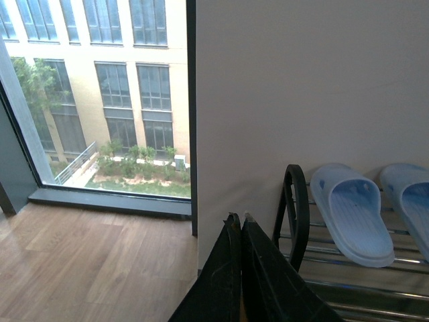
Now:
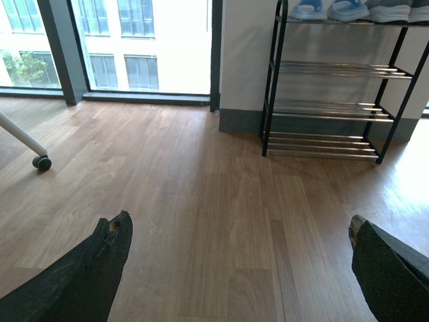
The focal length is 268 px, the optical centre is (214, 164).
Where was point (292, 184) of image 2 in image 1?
hidden
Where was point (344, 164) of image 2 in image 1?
hidden
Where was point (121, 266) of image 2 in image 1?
on the gripper
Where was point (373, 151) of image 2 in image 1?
hidden
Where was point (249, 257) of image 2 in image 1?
hidden
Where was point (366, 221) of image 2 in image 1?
on the gripper
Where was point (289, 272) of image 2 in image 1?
hidden
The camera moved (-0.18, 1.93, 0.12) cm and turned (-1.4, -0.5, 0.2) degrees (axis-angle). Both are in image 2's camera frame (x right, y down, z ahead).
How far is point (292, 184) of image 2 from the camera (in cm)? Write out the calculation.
In image 1: hidden, so can't triangulate
Depth ≈ 94.5 cm
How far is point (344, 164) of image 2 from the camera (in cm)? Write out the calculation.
In image 1: hidden, so can't triangulate
Depth ≈ 106.7 cm
